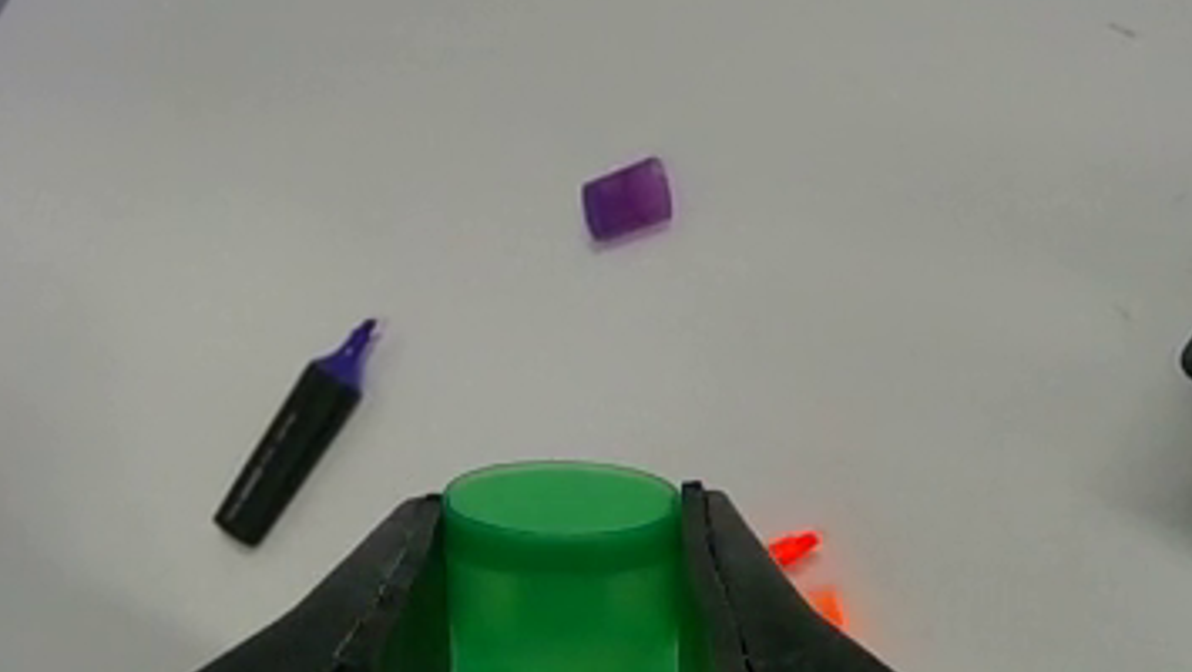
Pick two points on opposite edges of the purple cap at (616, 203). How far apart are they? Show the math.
Real size ≈ 3.3 cm
Endpoints: (587, 213), (670, 186)
Apparent size = √((670 − 587)² + (213 − 186)²) = 87 px
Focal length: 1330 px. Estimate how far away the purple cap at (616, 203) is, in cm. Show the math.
Distance = focal length × real size ÷ apparent size = 1330 × 3.3 ÷ 87 = 50.4 cm
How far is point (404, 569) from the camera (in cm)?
11.6
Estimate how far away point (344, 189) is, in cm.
57.7
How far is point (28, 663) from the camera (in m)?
0.537
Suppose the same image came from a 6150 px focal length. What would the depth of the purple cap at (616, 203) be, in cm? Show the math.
Distance = focal length × real size ÷ apparent size = 6150 × 3.3 ÷ 87 = 233.3 cm
